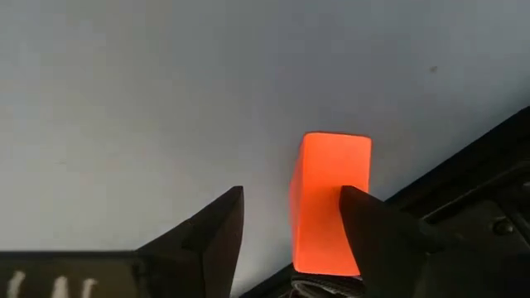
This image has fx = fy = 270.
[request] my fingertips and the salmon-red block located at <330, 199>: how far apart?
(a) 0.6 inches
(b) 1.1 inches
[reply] a
